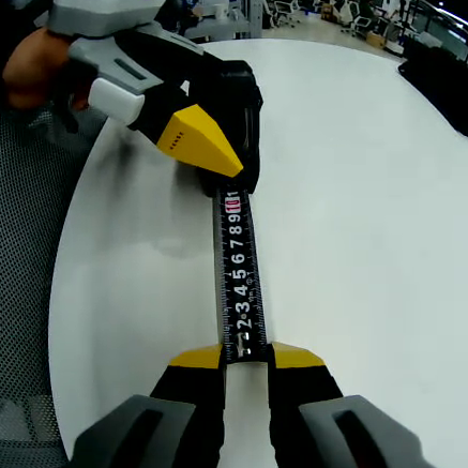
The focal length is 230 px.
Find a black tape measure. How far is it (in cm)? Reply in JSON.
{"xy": [244, 334], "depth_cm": 11.6}
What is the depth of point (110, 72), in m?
0.08
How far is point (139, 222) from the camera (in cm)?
16.3
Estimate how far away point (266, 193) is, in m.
0.17
